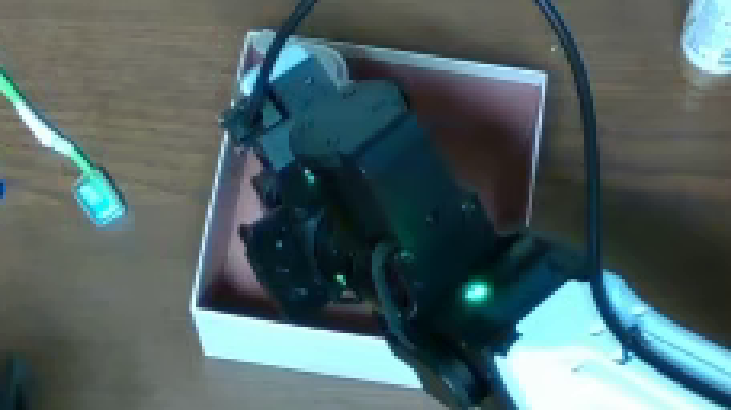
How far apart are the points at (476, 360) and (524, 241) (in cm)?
6.4
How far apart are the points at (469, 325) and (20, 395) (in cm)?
25.0
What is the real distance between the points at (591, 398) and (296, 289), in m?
0.25
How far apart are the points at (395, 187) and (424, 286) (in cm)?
5.2
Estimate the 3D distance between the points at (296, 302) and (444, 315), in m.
0.16
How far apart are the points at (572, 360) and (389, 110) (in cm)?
14.7
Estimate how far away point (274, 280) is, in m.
0.78
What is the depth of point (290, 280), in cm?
78.2
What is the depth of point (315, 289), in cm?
79.2
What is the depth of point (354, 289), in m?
0.74
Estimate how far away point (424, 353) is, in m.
0.65
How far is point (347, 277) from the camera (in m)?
0.74
